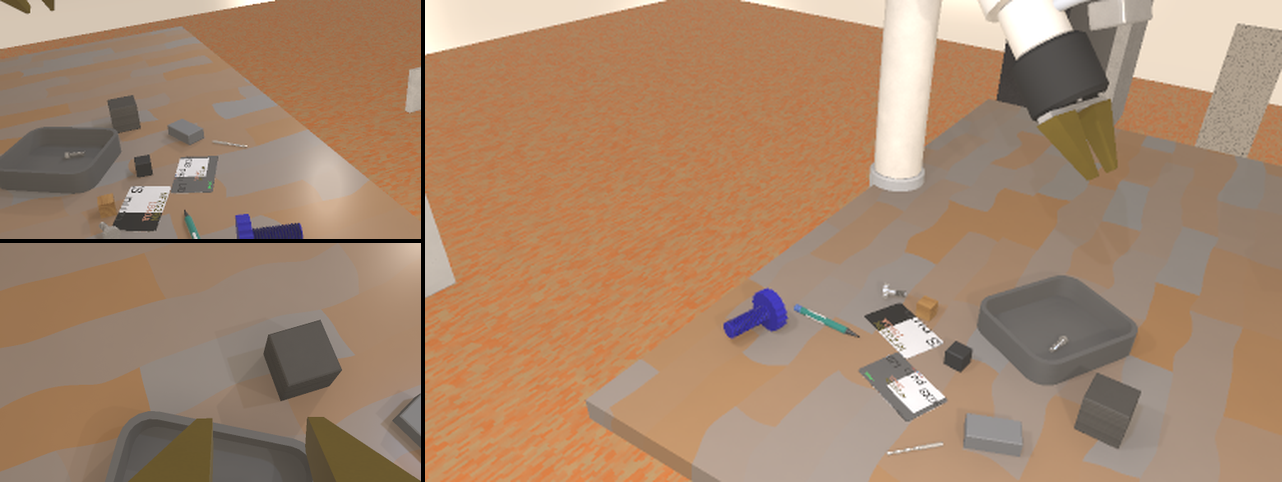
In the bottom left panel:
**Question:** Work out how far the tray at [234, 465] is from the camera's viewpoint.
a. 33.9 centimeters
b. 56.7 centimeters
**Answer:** a

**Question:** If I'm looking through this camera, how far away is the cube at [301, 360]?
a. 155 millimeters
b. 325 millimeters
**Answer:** b

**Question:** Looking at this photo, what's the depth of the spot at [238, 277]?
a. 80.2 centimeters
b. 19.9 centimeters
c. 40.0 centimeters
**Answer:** c

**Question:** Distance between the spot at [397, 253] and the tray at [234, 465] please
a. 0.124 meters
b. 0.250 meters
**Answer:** b

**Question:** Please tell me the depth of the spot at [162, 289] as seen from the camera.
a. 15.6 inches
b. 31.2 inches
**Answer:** a

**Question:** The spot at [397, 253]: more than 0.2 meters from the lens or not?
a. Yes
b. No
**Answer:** a

